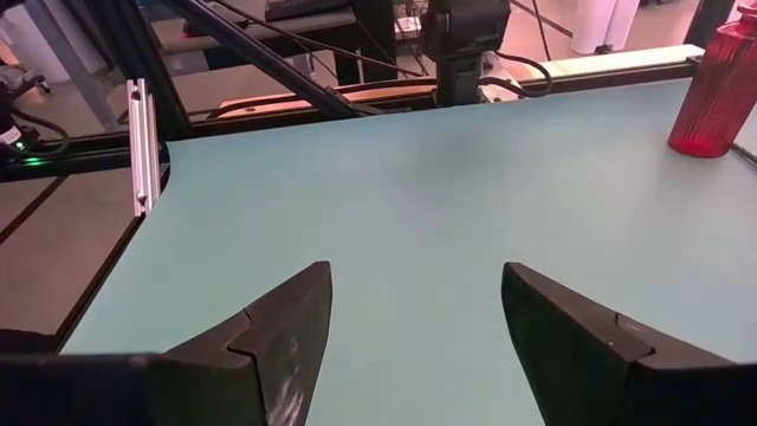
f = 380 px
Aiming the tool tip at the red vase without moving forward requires 11.9 in to the right and 1.4 in up.
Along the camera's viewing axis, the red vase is 13.7 in out.
